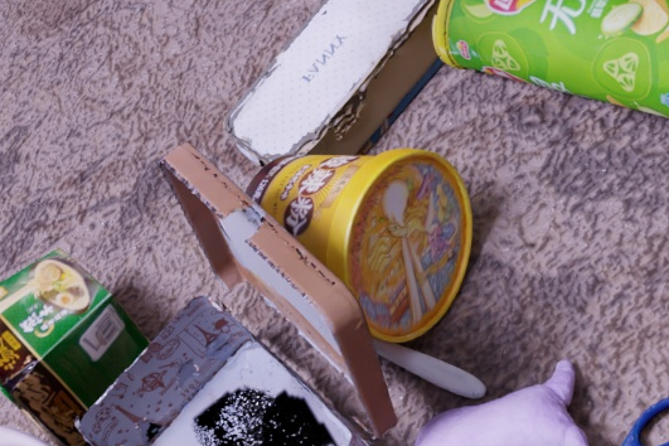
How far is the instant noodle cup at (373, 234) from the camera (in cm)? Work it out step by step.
Edge pixels: (251, 197), (469, 197)
Real size ≈ 14.0 cm
Apparent size = 469 − 251 = 218 px
Focal length ≈ 1160 px
Distance from the camera = focal length × real size ÷ apparent size = 1160 × 14.0 ÷ 218 = 74.5 cm
